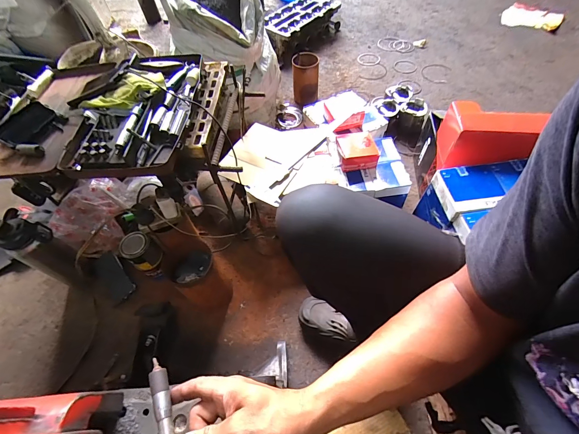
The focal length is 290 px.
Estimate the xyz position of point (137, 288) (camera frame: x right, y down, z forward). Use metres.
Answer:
(-0.405, 0.190, 0.765)

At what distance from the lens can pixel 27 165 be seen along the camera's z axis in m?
0.55

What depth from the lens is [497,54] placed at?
4.167 ft

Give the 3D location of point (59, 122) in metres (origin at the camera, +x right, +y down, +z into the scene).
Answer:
(-0.491, -0.203, 0.613)

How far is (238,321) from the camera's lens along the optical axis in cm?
71.1

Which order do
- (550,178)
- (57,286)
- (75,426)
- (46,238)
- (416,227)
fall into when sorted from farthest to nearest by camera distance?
(57,286) → (46,238) → (416,227) → (75,426) → (550,178)

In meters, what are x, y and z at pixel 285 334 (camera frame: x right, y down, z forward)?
(-0.009, 0.284, 0.692)

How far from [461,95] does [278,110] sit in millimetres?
733

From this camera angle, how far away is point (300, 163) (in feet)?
2.47

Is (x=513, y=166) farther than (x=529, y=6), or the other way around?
(x=529, y=6)

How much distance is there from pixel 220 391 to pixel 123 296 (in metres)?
0.58

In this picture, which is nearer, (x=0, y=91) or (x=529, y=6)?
(x=0, y=91)

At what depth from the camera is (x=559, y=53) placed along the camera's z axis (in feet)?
4.07

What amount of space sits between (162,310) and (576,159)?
0.69 m

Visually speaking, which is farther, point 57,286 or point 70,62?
point 70,62

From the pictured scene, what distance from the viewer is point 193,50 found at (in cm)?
87.7

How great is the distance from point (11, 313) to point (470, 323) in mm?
1032

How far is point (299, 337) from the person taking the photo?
683 millimetres

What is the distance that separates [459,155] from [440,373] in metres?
0.56

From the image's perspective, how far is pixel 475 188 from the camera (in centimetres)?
62.7

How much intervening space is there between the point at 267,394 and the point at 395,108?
988mm

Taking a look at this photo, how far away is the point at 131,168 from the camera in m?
0.50

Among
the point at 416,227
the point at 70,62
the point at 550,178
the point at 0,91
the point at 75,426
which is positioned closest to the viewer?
the point at 550,178
